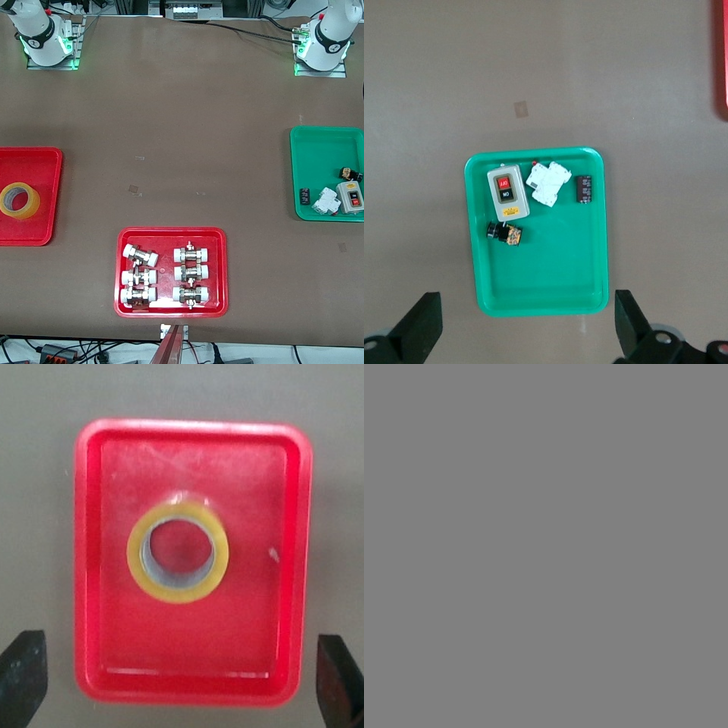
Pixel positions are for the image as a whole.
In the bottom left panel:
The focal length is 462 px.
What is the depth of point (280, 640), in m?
0.56
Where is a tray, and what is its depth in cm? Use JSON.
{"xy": [108, 656], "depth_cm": 56.6}
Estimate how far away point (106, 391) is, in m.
0.54
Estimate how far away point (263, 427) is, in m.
0.51
